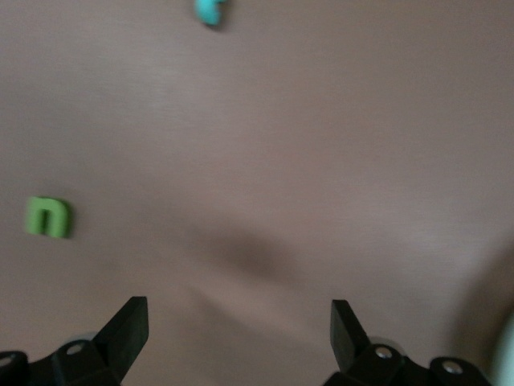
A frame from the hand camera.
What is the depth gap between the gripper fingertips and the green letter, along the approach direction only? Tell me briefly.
0.040 m in the pointing direction.

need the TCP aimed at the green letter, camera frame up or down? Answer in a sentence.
The gripper should go up.

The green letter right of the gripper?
no

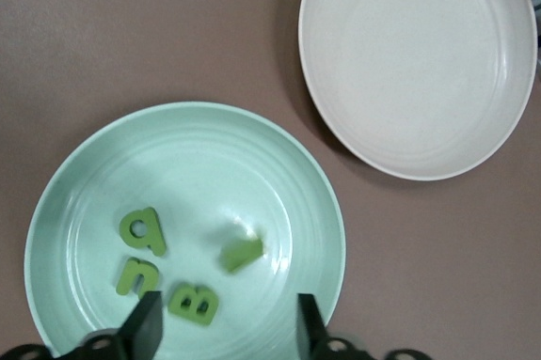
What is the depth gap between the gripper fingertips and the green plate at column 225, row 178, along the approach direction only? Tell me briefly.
0.091 m in the pointing direction.

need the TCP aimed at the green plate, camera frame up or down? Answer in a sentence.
The gripper should go up.

